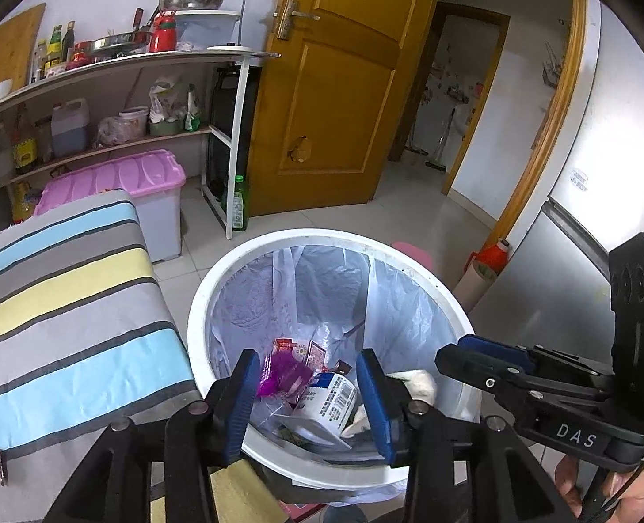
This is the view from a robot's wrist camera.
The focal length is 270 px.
* **pixel of the yellow wooden door:** <336, 86>
* **the spot at <161, 210> observed depth (centimetres):** 74
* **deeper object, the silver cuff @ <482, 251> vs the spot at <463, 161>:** not found
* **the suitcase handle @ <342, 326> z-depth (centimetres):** no suitcase handle in this image
* **true distance the spot at <431, 192> to the spot at <381, 96> (centimetres):** 131
* **the pink-lidded storage box camera distance (centimetres):** 67
* **closest between the spot at <322, 169> and the green bottle @ <238, 203>:** green bottle @ <238, 203>
